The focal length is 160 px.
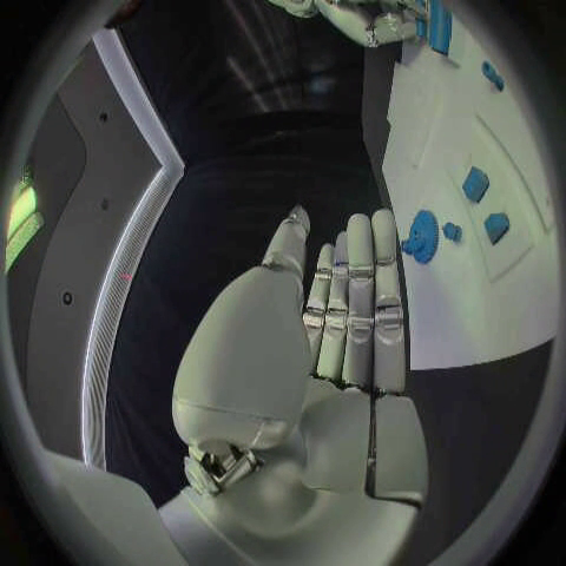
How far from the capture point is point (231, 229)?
2.723 feet

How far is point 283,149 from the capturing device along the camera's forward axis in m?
1.008

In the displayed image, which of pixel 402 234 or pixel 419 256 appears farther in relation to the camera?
pixel 402 234

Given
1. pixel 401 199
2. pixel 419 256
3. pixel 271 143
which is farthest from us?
pixel 271 143

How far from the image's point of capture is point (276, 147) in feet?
3.426

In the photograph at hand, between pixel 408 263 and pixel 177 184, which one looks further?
pixel 177 184

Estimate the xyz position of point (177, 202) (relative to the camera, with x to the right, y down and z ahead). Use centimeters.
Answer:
(-96.7, -57.8, 117.5)

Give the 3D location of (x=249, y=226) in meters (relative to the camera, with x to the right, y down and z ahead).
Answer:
(-0.185, -0.232, 0.801)

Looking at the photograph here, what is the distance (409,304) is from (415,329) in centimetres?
4.3

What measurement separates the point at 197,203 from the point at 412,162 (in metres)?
1.267

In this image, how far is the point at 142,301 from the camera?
88.3 centimetres

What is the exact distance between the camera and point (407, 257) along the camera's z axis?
0.250m

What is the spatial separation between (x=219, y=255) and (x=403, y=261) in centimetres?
78.1

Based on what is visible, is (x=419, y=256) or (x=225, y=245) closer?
(x=419, y=256)

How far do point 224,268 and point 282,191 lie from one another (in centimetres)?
45.6

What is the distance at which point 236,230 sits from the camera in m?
0.816

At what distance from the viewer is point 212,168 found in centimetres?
119.9

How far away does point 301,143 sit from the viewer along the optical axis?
0.952 meters

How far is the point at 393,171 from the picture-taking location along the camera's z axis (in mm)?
288

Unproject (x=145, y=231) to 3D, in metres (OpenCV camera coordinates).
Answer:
(-1.254, -0.366, 1.083)

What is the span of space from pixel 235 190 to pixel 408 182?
988 mm

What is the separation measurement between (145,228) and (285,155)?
4.292ft

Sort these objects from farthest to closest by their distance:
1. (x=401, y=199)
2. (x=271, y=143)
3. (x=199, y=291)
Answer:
(x=271, y=143) > (x=199, y=291) > (x=401, y=199)
